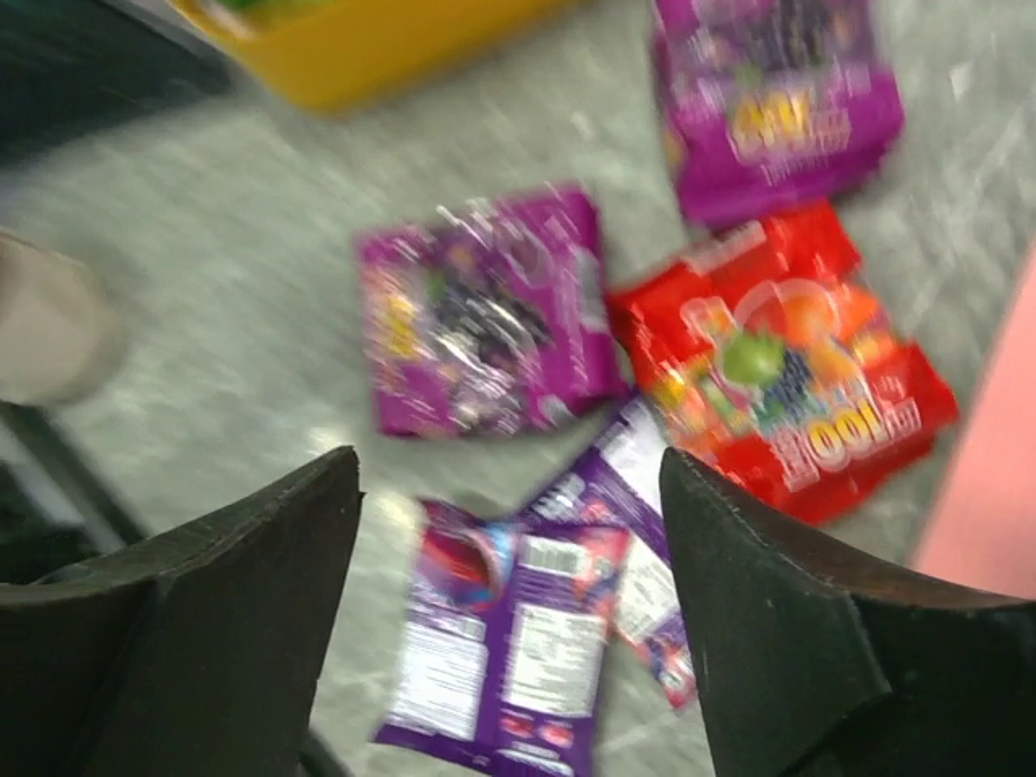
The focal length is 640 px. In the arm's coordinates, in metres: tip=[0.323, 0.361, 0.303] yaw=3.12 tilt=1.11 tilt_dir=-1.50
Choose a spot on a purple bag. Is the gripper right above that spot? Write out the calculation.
Purple bag: at (483, 300)
Where the gripper would land: (596, 505)
Error right in the picture ~ -0.066 m
Error up in the picture ~ 0.124 m
Picture right, in the arm's axes = (cos(yaw), sin(yaw)) = (cos(3.12), sin(3.12)) = (-1.000, 0.022)
Picture up, in the arm's axes = (-sin(yaw), cos(yaw)) = (-0.022, -1.000)
Move = error right * picture right + error up * picture up = -0.066 * (-1.000, 0.022) + 0.124 * (-0.022, -1.000) = (0.063, -0.125) m
New position = tip + move = (0.323, 0.361) + (0.063, -0.125) = (0.386, 0.236) m
Length of the move = sqrt(0.063**2 + (-0.125)**2) = 0.140 m
Lined up (within 0.02 m)? 0.140 >= 0.02, so no
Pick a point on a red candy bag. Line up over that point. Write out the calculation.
Red candy bag: at (779, 373)
Where the gripper would land: (596, 505)
Error right in the picture ~ 0.106 m
Error up in the picture ~ 0.072 m
Picture right, in the arm's axes = (cos(yaw), sin(yaw)) = (cos(3.12), sin(3.12)) = (-1.000, 0.022)
Picture up, in the arm's axes = (-sin(yaw), cos(yaw)) = (-0.022, -1.000)
Move = error right * picture right + error up * picture up = 0.106 * (-1.000, 0.022) + 0.072 * (-0.022, -1.000) = (-0.108, -0.070) m
New position = tip + move = (0.323, 0.361) + (-0.108, -0.070) = (0.215, 0.291) m
Length of the move = sqrt((-0.108)**2 + (-0.070)**2) = 0.129 m
Lined up before moving (within 0.02 m)? 0.129 >= 0.02, so no
